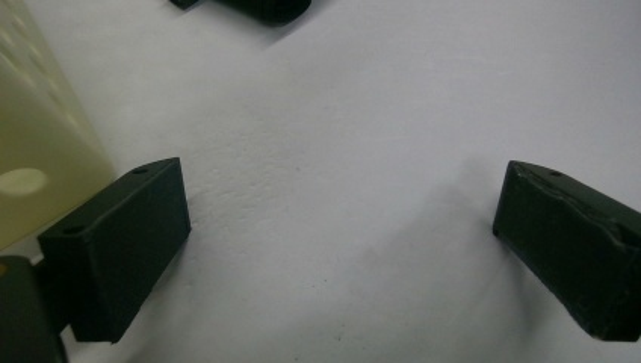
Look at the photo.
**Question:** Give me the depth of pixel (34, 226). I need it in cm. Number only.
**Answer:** 9.0

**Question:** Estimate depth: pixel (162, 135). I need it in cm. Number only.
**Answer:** 10.8

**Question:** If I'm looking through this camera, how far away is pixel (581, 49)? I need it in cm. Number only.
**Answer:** 13.0

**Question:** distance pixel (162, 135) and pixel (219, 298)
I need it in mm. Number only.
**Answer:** 57

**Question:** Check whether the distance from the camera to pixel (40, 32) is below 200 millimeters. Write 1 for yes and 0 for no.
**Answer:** 1

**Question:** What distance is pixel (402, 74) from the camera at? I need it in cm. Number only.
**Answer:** 12.2

